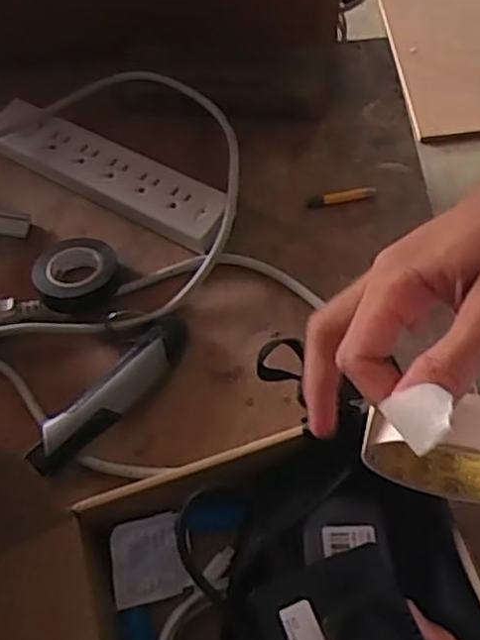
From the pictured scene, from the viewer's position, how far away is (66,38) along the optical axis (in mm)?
670

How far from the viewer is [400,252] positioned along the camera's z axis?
11.90 inches

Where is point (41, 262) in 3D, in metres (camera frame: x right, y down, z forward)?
(-0.156, -0.046, 0.540)

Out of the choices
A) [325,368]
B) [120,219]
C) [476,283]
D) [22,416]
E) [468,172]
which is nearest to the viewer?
[476,283]

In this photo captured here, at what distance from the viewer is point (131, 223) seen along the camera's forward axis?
570 mm

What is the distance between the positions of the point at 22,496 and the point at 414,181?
1.278 feet

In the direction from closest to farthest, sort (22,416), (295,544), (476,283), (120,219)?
(476,283) → (295,544) → (22,416) → (120,219)

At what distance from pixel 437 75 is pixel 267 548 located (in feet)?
5.443

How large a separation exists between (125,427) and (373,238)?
24.1 centimetres

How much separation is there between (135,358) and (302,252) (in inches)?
6.27

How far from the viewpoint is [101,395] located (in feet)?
1.577

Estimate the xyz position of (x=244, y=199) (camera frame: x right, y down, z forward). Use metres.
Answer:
(0.004, -0.102, 0.576)

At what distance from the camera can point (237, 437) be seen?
0.482 meters

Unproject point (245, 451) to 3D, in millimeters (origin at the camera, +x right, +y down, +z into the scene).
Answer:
(3, 76, 406)

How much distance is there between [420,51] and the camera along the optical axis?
1.851 metres

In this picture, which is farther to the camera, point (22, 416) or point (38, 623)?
point (22, 416)

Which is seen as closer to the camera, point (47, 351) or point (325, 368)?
point (325, 368)

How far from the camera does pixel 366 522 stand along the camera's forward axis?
0.396 meters

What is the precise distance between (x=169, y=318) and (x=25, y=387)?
0.386 ft

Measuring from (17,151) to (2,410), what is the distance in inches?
9.14

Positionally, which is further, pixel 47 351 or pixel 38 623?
pixel 47 351

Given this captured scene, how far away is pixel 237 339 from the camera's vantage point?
518 millimetres

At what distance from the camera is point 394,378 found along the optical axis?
0.976 ft
